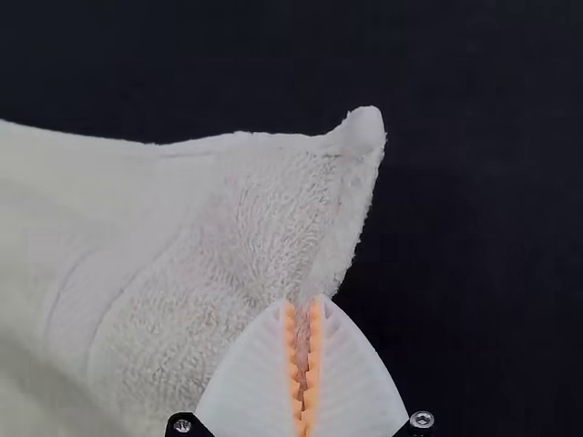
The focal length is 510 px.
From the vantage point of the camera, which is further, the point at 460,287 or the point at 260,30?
the point at 260,30

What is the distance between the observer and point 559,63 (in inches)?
8.40

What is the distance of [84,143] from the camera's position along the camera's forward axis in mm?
254

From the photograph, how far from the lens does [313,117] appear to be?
9.00 inches

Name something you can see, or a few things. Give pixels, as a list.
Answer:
- towel [227, 218]

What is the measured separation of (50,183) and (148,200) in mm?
70

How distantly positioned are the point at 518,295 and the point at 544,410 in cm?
4.9

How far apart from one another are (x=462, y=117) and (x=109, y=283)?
17.8 centimetres

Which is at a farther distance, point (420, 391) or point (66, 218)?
point (66, 218)

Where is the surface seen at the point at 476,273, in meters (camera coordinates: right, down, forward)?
(0.070, 0.017, 0.187)

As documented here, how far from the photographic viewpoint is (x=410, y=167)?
21.0cm

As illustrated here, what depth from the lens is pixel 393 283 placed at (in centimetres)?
19.3

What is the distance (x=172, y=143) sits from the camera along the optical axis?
0.239 meters

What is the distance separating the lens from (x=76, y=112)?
0.268 metres

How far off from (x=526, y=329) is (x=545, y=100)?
111 mm

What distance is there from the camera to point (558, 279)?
7.00 inches

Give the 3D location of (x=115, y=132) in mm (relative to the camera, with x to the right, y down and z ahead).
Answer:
(-100, -53, 253)
